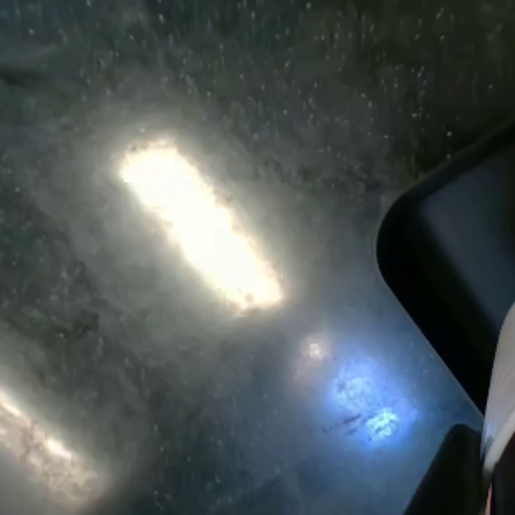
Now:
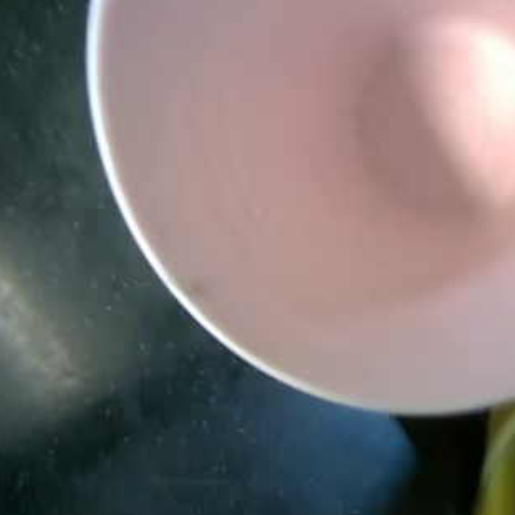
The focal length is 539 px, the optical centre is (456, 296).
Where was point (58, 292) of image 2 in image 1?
[238, 415]
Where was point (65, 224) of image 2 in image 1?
[243, 366]
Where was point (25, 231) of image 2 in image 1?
[213, 374]
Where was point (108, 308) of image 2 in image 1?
[276, 422]
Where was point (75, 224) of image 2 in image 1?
[250, 365]
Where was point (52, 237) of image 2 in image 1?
[233, 376]
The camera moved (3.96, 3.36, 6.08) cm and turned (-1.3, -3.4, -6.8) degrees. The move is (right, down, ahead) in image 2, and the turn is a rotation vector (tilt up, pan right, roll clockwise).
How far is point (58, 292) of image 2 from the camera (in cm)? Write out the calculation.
In image 1: (238, 415)
Lens distortion: small
Corrected for the turn = (238, 415) rotated by (1.3, 3.4, 6.8) degrees = (264, 376)
Parallax in x = 264 − 58 = 206 px
Pixels from centre = 264 − 456 = -192 px
Depth = (focal length × move right − pixels from centre × move ahead) ÷ parallax = (539 × 3.96 − (-192) × 6.08) ÷ 206 = (2134.44 − (-1167.36)) ÷ 206 = 3301.8 ÷ 206 = 16.0 cm
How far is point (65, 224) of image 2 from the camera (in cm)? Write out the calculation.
In image 1: (243, 366)
Lens distortion: too large to triangulate
Depth by eye ≈ 15.3 cm
